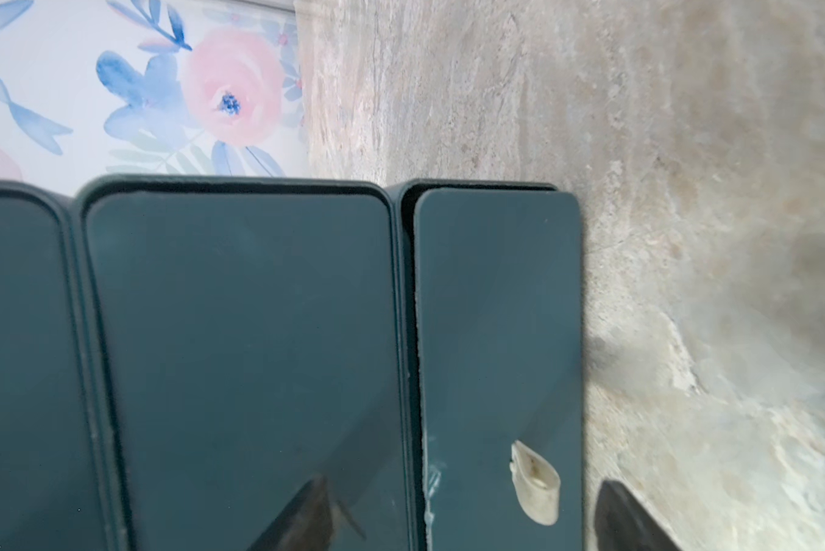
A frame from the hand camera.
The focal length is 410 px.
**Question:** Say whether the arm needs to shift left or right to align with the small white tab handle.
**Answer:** Right

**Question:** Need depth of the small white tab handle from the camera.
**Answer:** 13.9 cm

